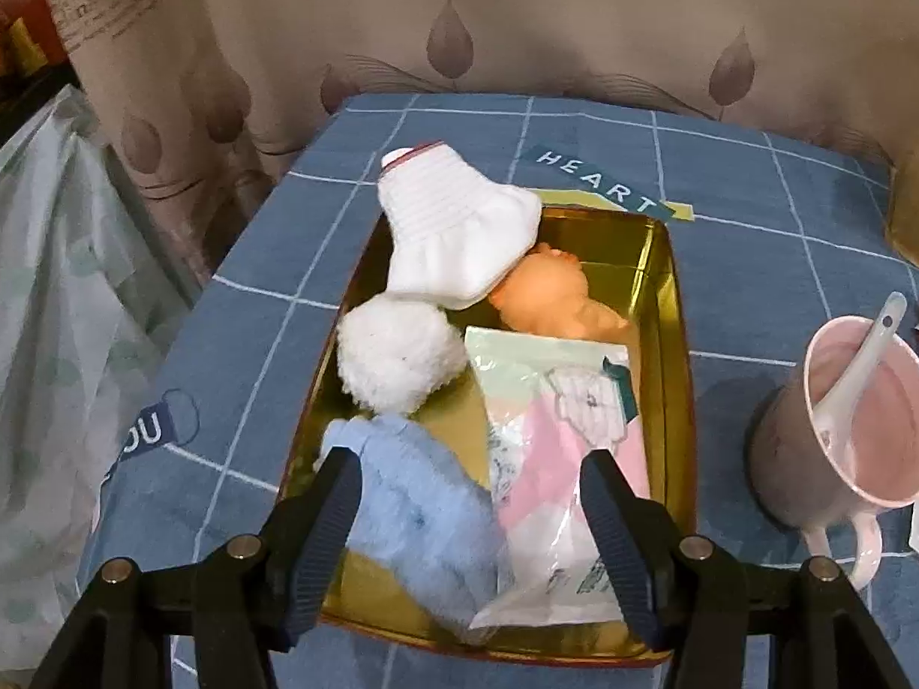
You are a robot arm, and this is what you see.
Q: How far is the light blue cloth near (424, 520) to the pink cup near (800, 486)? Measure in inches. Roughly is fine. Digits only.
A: 7
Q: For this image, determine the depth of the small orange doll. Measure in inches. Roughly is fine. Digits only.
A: 9
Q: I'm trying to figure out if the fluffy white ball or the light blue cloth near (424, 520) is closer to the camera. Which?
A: light blue cloth
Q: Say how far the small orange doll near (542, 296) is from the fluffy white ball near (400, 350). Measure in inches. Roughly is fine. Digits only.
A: 3
